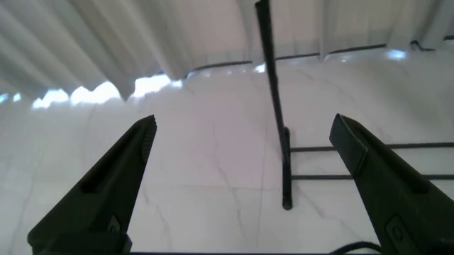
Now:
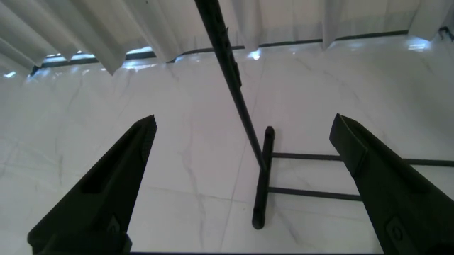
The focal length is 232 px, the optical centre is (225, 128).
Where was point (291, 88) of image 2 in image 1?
[297, 95]
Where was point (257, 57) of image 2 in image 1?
[263, 70]
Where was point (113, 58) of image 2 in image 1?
[129, 75]
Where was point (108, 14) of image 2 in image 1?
[128, 36]
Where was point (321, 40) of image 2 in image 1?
[318, 54]
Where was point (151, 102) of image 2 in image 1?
[170, 114]
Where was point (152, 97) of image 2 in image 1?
[171, 109]
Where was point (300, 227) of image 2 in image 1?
[323, 204]
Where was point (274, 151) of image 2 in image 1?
[291, 147]
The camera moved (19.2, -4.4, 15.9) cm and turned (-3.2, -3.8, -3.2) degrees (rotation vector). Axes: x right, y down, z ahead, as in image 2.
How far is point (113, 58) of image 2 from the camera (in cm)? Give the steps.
Match in image 1: (129, 75)
Lens distortion: small
With the camera's turn undone = (129, 75) rotated by (3.2, 3.8, 3.2) degrees = (149, 58)
Parallax in x = 149 − 113 = 36 px
Pixels from centre = 149 − 225 = -76 px
Depth = (focal length × move right − pixels from centre × move ahead) ÷ parallax = (232 × 19.2 − (-76) × 15.9) ÷ 36 = (4454.4 − (-1208.4)) ÷ 36 = 5662.8 ÷ 36 = 157.3 cm
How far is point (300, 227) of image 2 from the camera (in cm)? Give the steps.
Match in image 1: (323, 204)
Lens distortion: small
With the camera's turn undone = (323, 204) rotated by (3.2, 3.8, 3.2) degrees = (336, 198)
Parallax in x = 336 − 300 = 36 px
Pixels from centre = 336 − 225 = 111 px
Depth = (focal length × move right − pixels from centre × move ahead) ÷ parallax = (232 × 19.2 − 111 × 15.9) ÷ 36 = (4454.4 − 1764.9) ÷ 36 = 2689.5 ÷ 36 = 74.7 cm
